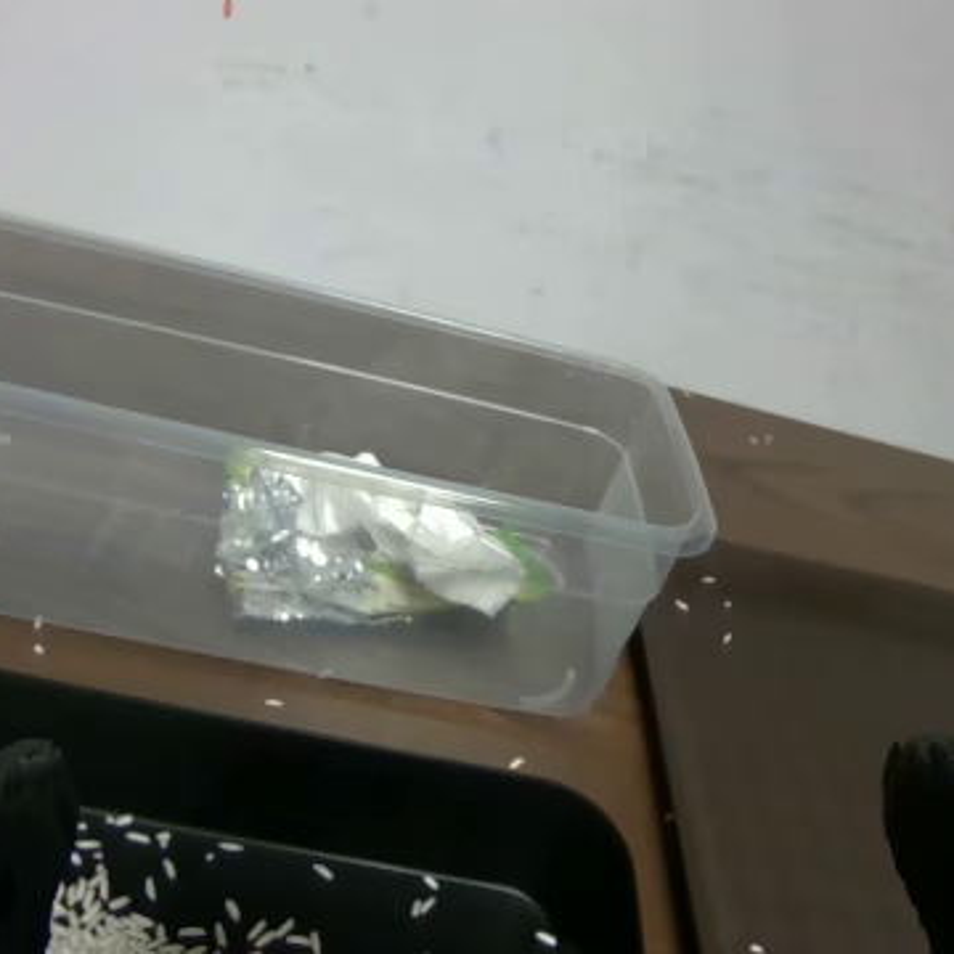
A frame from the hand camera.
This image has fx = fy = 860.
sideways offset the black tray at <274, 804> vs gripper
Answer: left: 6.1 cm
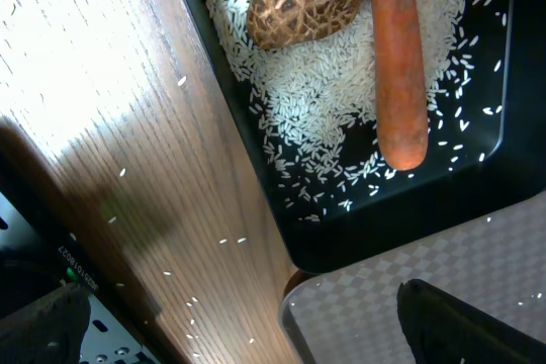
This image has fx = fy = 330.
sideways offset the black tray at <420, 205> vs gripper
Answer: right: 13.2 cm
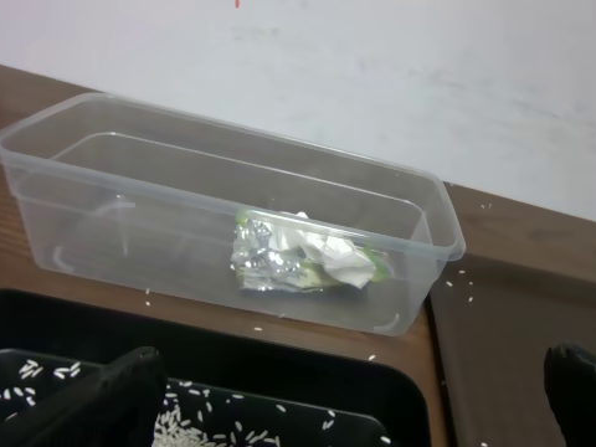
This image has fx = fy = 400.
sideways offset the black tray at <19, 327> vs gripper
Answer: left: 19.8 cm
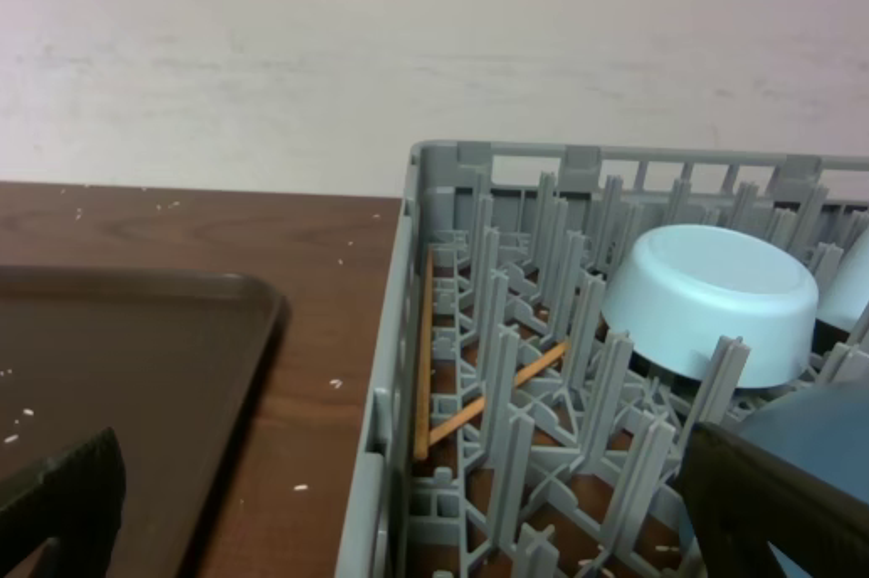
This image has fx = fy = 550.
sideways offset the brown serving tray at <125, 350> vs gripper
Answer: left: 19.7 cm
